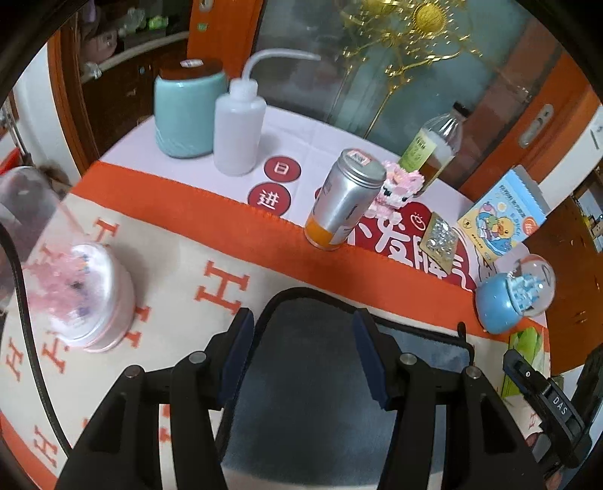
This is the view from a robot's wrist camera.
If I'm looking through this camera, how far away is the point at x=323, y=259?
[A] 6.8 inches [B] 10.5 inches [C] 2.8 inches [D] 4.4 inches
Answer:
[B] 10.5 inches
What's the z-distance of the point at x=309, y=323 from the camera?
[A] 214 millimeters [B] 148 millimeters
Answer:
[A] 214 millimeters
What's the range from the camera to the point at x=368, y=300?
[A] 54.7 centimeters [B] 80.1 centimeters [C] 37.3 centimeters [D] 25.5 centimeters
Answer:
[D] 25.5 centimeters
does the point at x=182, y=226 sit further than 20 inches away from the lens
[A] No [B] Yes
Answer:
[A] No
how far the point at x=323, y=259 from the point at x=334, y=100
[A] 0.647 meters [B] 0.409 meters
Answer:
[B] 0.409 meters
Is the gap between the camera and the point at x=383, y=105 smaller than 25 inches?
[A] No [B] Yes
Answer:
[B] Yes
